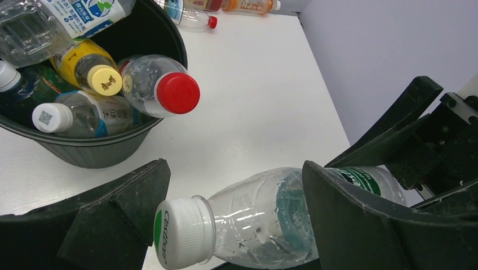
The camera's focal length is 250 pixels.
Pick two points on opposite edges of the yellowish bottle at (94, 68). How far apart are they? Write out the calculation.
Real size ≈ 5.3 cm
Edge pixels: (71, 83), (111, 58)
Size in the image = √((111 - 71)² + (83 - 58)²) = 47 px
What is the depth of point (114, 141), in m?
0.26
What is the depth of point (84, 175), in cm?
47.5
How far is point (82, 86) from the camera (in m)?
0.27
